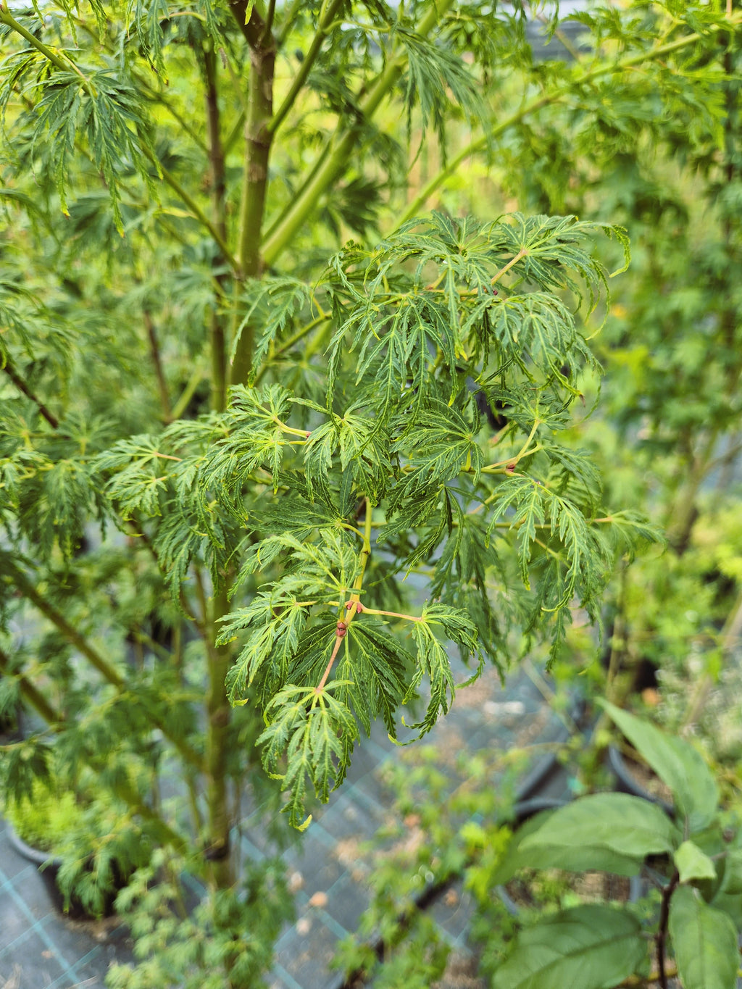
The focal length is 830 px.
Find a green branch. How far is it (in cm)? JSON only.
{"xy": [218, 222], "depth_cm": 87.7}
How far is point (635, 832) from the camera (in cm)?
98.2
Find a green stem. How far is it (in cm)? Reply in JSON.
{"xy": [253, 186], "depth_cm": 74.2}
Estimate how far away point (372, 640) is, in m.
0.598
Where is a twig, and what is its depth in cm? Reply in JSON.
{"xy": [157, 367], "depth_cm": 104.4}
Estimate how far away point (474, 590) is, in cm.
69.9
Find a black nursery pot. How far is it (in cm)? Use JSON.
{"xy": [51, 877], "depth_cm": 113.0}
